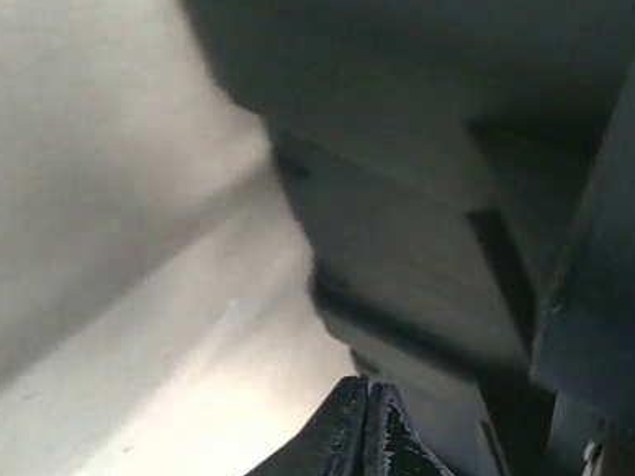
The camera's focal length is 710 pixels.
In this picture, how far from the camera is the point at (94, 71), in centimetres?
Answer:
12.6 centimetres
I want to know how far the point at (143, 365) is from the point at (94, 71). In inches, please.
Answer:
2.7 inches
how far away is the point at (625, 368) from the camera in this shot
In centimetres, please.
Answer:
8.4 centimetres
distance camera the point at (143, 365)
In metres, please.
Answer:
0.164 metres
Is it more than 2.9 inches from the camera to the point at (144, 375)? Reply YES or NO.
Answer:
YES
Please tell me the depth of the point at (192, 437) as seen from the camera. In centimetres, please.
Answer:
19.3 centimetres
